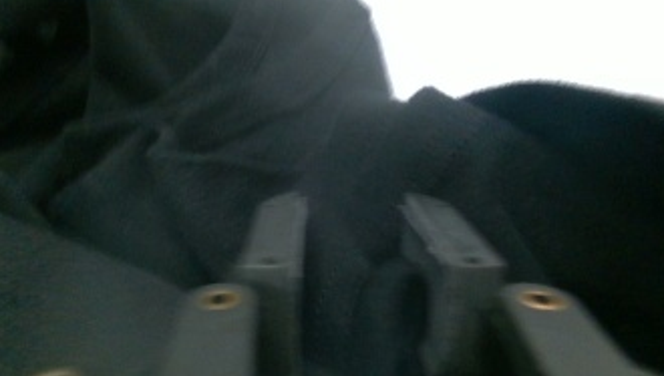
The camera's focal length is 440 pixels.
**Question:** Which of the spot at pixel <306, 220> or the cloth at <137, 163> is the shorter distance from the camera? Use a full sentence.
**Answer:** Checking the spot at pixel <306, 220> against the cloth at <137, 163>, the one with less depth is the spot at pixel <306, 220>.

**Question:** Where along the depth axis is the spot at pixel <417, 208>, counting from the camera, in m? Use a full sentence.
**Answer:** The range from the camera to the spot at pixel <417, 208> is 0.096 m.

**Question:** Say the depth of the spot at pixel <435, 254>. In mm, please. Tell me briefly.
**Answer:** The depth of the spot at pixel <435, 254> is 77 mm.

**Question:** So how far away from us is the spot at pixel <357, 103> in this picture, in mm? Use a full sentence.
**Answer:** The spot at pixel <357, 103> has a depth from the camera of 133 mm.

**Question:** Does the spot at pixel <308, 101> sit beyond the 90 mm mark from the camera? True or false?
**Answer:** True.

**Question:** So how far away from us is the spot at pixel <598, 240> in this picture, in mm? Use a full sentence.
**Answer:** Relative to the camera, the spot at pixel <598, 240> sits at a depth of 98 mm.

